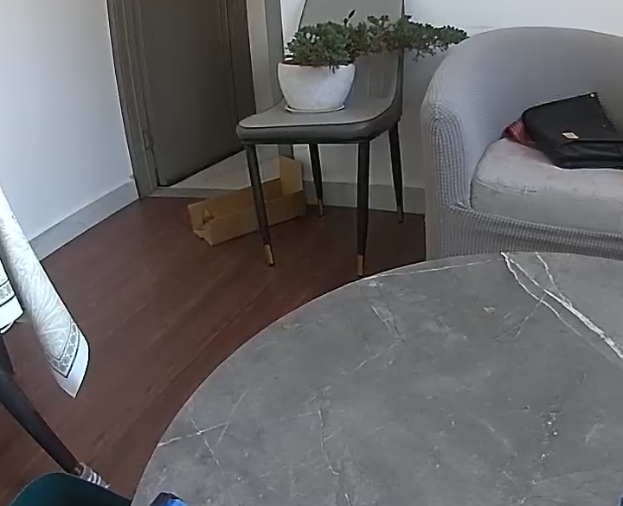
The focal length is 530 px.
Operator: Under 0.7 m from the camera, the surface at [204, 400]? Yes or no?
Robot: Yes
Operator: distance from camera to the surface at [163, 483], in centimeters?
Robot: It's about 24.9 cm away.
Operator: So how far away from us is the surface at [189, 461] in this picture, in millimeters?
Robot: It's roughly 263 mm from the lens.
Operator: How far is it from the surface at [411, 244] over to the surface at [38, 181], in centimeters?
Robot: I'd say 150.2 cm.
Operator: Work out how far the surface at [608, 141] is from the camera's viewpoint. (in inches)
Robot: Looks like 43.1 in.
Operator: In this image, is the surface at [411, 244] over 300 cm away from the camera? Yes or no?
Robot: No
